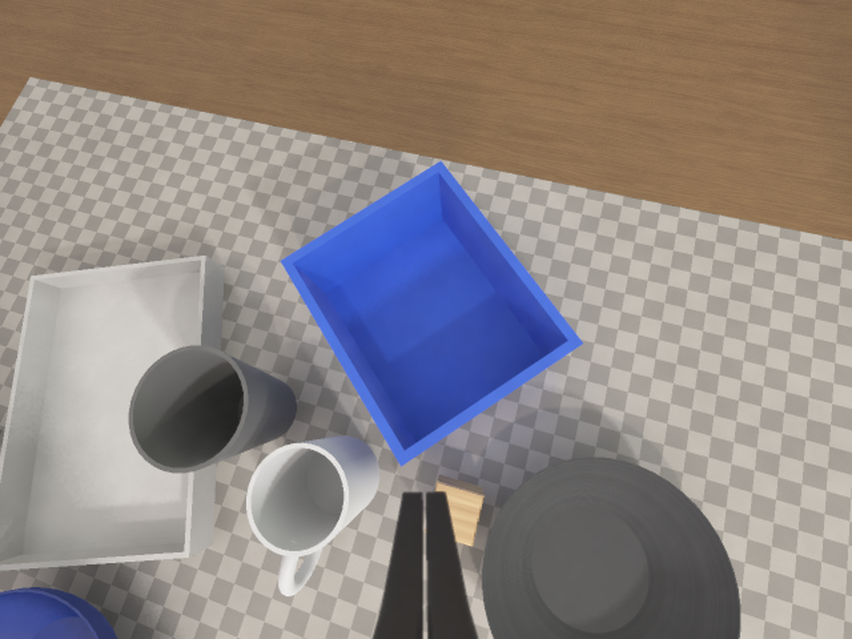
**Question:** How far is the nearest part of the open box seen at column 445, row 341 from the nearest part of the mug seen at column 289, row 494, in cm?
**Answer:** 3.0 cm

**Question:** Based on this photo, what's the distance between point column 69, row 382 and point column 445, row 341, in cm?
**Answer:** 36.1 cm

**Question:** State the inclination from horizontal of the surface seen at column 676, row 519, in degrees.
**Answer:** 44 deg

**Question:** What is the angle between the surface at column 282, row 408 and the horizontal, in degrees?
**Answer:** 83 deg

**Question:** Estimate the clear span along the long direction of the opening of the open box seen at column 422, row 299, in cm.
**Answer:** 16.1 cm

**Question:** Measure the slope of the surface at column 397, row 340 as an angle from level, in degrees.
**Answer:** 0 deg

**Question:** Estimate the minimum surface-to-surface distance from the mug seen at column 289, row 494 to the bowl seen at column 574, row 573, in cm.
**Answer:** 9.2 cm

